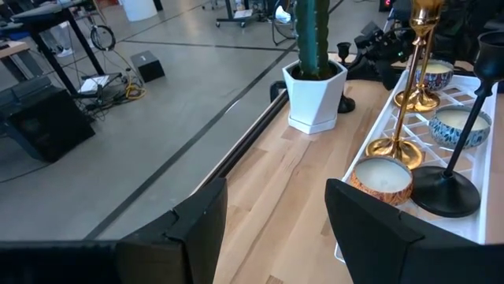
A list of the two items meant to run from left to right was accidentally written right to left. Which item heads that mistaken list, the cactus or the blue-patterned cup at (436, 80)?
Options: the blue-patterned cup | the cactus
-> the blue-patterned cup
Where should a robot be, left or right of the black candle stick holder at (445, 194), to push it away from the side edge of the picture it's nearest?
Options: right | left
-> right
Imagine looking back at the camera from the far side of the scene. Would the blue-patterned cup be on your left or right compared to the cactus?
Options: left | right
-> left
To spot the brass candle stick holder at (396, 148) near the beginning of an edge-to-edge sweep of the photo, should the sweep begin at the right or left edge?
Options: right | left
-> right
